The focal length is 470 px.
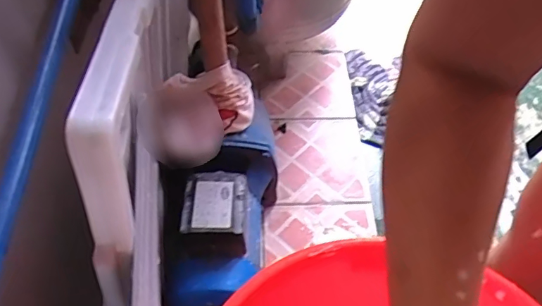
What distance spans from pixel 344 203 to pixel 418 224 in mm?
557

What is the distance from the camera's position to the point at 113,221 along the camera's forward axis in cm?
43.0

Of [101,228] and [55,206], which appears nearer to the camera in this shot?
[101,228]

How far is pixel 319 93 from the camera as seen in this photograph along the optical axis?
1.03m

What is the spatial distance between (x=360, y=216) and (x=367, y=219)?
1.3cm

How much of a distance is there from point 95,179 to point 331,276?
9.56 inches

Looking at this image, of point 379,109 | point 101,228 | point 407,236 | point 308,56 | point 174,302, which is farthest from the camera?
point 379,109

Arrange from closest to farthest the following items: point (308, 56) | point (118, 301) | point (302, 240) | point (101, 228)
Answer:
point (101, 228) < point (118, 301) < point (302, 240) < point (308, 56)

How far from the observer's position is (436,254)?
0.995 ft

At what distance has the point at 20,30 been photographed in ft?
1.56

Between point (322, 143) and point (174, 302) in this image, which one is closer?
point (174, 302)

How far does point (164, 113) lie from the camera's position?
645 millimetres

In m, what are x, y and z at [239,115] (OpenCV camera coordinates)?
(-0.048, -0.057, 0.715)

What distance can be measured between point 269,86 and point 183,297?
0.58 metres

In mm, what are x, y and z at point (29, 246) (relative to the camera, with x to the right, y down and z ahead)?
(-270, 104, 526)

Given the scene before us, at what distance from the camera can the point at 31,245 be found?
1.736ft

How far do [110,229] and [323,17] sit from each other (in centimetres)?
67.4

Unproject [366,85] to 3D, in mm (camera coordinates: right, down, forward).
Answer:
(303, -214, 1492)

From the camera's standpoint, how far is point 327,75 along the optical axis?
106.3 cm

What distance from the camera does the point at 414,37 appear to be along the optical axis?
340 mm

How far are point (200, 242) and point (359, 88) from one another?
3.278 ft

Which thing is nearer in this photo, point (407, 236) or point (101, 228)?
point (407, 236)

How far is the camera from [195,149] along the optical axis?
0.69m
